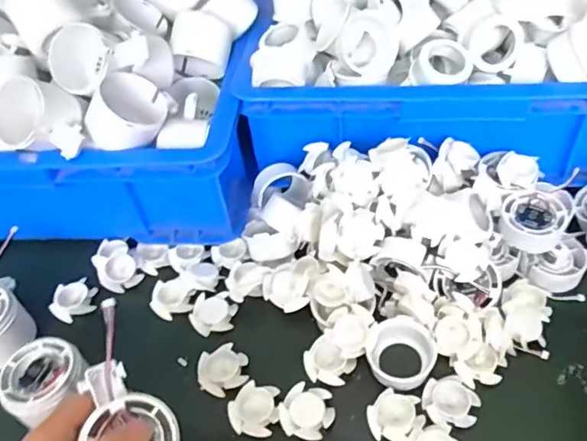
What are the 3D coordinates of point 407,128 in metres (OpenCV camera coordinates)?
(0.106, -0.085, 0.476)

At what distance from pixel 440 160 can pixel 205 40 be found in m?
0.26

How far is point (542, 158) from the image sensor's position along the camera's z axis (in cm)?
49.8

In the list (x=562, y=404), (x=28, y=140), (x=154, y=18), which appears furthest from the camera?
(x=154, y=18)

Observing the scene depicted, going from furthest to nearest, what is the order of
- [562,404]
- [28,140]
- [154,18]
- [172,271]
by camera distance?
[154,18]
[172,271]
[28,140]
[562,404]

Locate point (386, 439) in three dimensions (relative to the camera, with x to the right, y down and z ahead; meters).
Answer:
(0.068, 0.160, 0.379)

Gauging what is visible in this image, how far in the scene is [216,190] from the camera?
1.553 ft

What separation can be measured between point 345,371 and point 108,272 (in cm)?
24.3

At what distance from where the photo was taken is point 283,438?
394 millimetres

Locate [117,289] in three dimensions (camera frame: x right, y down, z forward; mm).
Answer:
(-166, 65, 499)

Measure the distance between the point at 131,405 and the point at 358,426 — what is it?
0.17 metres

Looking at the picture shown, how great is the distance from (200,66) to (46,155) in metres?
0.20

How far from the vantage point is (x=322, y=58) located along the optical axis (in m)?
0.51

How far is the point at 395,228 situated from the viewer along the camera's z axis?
0.46 meters

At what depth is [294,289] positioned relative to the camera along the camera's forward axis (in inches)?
17.64

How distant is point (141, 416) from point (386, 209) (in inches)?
9.94

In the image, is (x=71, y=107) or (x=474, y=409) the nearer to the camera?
(x=474, y=409)

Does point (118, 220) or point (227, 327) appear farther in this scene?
point (118, 220)

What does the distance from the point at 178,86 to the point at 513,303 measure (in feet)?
1.21

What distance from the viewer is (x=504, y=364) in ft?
1.31

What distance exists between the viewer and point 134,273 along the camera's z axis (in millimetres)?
510

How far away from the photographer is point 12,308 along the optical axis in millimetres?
445
